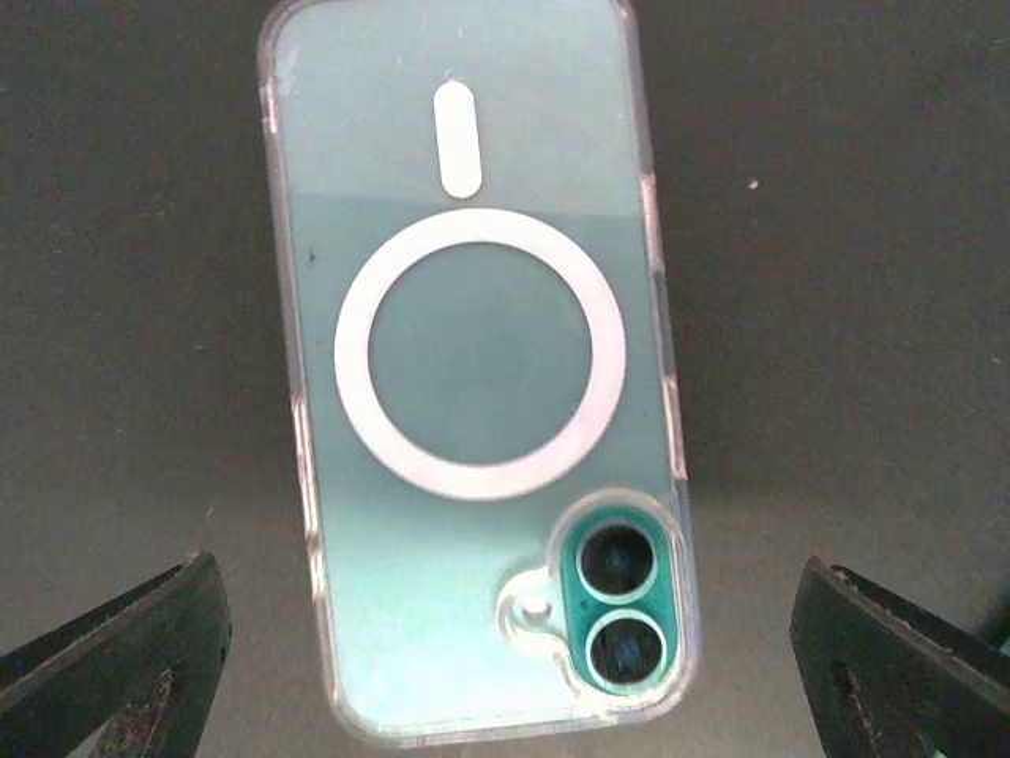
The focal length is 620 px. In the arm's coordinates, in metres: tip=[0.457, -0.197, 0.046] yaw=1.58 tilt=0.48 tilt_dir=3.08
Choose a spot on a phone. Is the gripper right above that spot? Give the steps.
Phone: pixel (485, 411)
Going straight down, the gripper lands at: (507, 558)
Gap right in the picture ≈ -0.004 m
Gap up in the picture ≈ 0.028 m
Picture right, in the arm's axes = (cos(yaw), sin(yaw)) = (cos(1.58), sin(1.58)) = (-0.009, 1.000)
Picture up, in the arm's axes = (-sin(yaw), cos(yaw)) = (-1.000, -0.009)
Move = gap right × picture right + gap up × picture up = -0.004 × (-0.009, 1.000) + 0.028 × (-1.000, -0.009) = (-0.028, -0.004) m
Target = tip + move = (0.457, -0.197) + (-0.028, -0.004) = (0.429, -0.201) m
Length of the move = √((-0.028)² + (-0.004)²) = 0.028 m
Lined up (within 0.02 m)? 0.028 ≥ 0.02, so no
